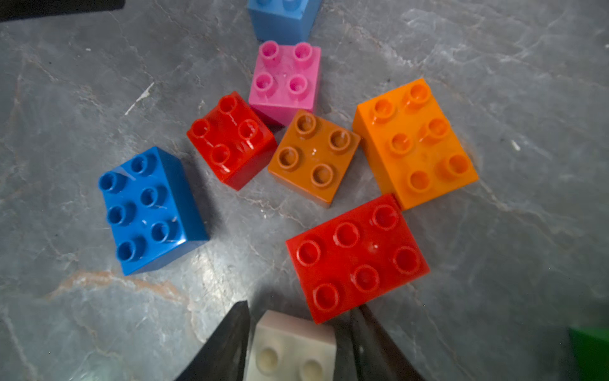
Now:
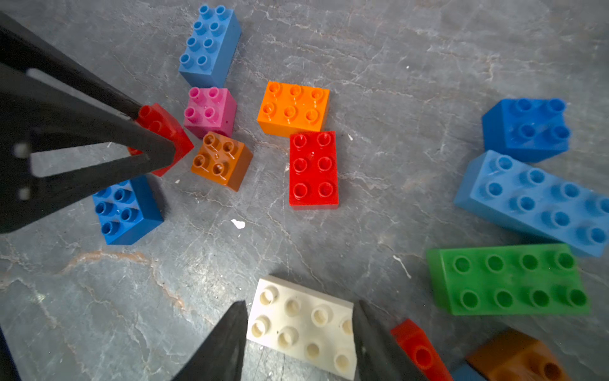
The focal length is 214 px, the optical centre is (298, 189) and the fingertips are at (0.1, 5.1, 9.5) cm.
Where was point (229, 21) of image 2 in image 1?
out of view
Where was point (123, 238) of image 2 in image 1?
[150, 266]
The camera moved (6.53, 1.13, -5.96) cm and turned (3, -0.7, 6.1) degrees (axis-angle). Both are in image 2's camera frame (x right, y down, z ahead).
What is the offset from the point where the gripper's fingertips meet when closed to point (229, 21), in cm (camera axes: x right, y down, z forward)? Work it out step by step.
In image 1: out of view, so can't triangulate
Depth ≈ 18.4 cm
Right of the camera ≈ -6.0 cm
Down from the camera ≈ -13.6 cm
Offset = (right, down, depth) − fingertips = (-6.0, -13.6, 18.4) − (0.1, 5.1, 9.5) = (-6.1, -18.7, 8.9) cm
Would closing now pinch that exact spot? no
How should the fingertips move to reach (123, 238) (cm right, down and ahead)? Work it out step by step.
In image 1: (150, 266)
Lens distortion: small
With the camera's turn undone = (150, 266) rotated by (-3, 0.7, -6.1) degrees = (160, 294)
Parallax in y = 294 − 238 = 56 px
Pixels from centre = 294 − 189 = 105 px
Depth = (focal length × move down − pixels from centre × move ahead) ÷ parallax = (214 × 1.13 − 105 × (-5.96)) ÷ 56 = (241.82 − (-625.8)) ÷ 56 = 867.62 ÷ 56 = 15.5 cm
Right of the camera ≈ -12.7 cm
Down from the camera ≈ 3.3 cm
Offset = (right, down, depth) − fingertips = (-12.7, 3.3, 15.5) − (0.1, 5.1, 9.5) = (-12.8, -1.8, 6.0) cm
Would closing now pinch that exact spot? no
